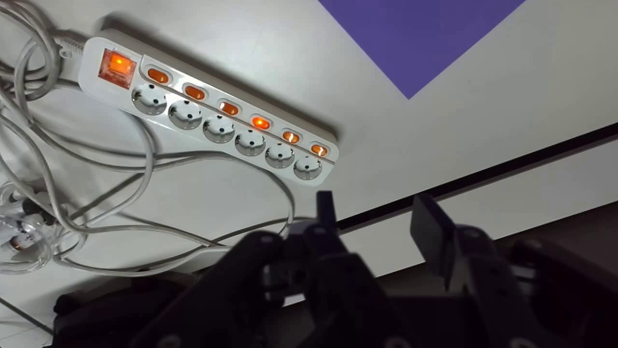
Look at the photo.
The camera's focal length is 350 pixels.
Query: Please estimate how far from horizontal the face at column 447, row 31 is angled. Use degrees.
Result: 1°
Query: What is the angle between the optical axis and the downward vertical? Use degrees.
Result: 35°
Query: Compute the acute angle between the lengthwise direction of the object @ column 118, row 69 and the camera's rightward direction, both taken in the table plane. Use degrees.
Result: 29°
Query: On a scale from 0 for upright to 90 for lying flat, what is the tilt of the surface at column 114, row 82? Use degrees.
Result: 84°
